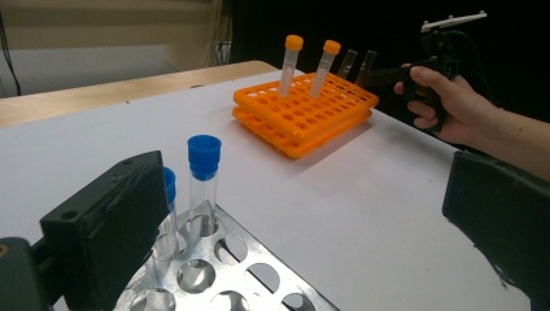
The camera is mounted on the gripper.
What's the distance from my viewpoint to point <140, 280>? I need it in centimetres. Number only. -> 13.1
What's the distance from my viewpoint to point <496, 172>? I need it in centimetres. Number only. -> 7.5
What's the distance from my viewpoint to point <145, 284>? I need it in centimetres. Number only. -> 13.0
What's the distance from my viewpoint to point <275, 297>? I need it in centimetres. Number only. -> 14.0
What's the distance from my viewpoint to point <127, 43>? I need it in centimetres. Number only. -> 147.3
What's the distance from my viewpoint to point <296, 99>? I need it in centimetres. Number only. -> 40.7
